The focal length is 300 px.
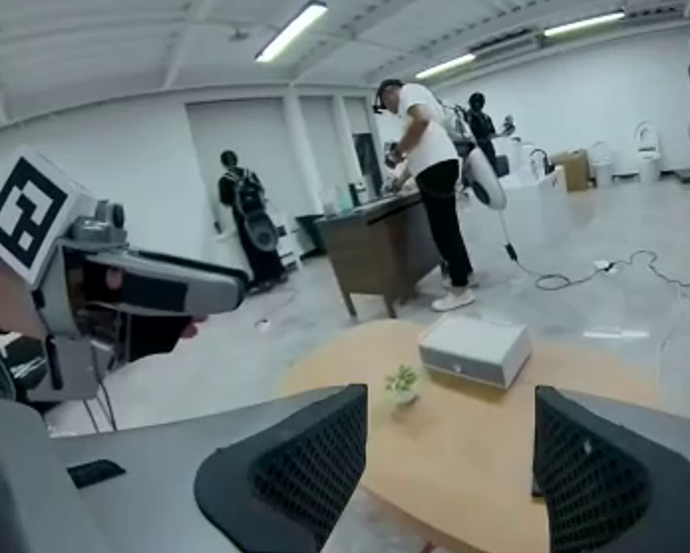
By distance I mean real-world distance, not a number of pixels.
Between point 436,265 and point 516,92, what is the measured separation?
4.46m

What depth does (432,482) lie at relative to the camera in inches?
17.80

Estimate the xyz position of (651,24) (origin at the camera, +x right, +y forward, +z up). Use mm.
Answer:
(4242, 1972, 3838)

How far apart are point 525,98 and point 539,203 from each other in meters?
3.59

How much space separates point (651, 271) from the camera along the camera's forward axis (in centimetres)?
125.6

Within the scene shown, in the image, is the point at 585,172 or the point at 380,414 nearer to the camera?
the point at 380,414

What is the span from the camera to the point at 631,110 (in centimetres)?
293.2

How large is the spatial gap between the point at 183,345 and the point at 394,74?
5153mm

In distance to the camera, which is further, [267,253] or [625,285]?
[267,253]

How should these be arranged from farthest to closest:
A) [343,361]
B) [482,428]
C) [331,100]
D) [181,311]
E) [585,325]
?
[331,100] → [585,325] → [343,361] → [482,428] → [181,311]

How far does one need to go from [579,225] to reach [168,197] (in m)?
4.88

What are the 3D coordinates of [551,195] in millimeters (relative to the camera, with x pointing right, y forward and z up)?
(2060, 2476, 815)

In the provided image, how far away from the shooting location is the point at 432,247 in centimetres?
229.4

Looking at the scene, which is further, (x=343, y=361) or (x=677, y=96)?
(x=677, y=96)

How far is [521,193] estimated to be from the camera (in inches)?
89.71

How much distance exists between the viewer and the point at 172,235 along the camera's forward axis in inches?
149.01

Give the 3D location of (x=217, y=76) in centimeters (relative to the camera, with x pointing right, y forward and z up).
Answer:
(-193.5, 376.5, 266.7)

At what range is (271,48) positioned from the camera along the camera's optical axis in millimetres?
2865

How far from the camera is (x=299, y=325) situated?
2.55 m

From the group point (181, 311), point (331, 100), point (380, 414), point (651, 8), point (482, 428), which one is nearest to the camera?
point (181, 311)

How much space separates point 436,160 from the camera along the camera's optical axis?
1.58 meters

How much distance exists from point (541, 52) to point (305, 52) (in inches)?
152.99

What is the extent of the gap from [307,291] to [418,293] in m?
1.44
